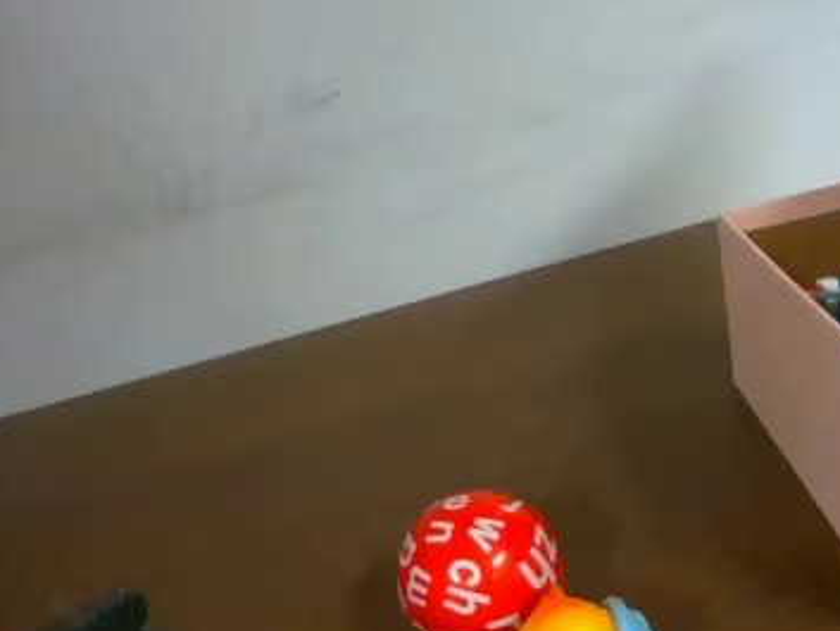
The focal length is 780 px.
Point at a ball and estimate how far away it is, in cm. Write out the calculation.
Position in the image: (479, 565)
Opposite edges: (419, 630), (527, 506)
Size in the image = sqrt((527 - 419)^2 + (630 - 506)^2) = 164 px
Physical size ≈ 6.2 cm
Distance = focal length * physical size / size in the image = 780 * 6.2 / 164 = 29.5 cm
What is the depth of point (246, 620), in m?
0.361
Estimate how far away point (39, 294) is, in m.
0.587
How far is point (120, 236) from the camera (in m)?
0.578
